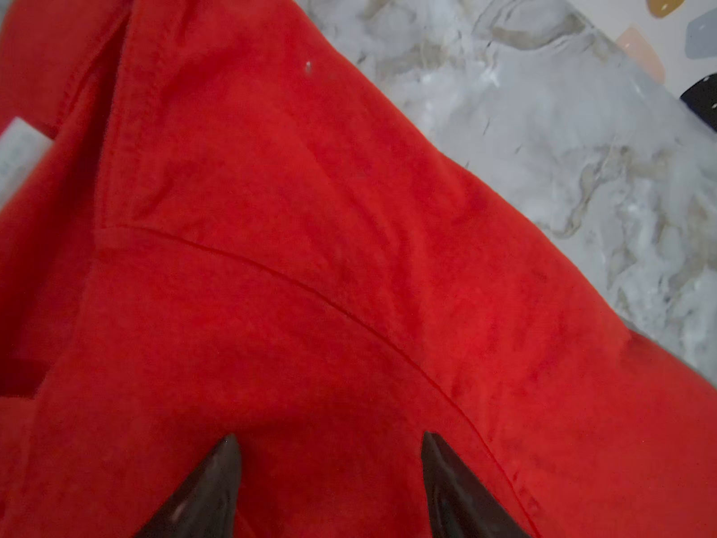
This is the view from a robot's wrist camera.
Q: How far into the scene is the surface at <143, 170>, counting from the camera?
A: 9.3cm.
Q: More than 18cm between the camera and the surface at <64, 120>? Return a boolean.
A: False
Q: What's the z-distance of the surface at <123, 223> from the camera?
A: 8.9cm.
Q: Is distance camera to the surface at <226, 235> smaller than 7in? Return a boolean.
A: True
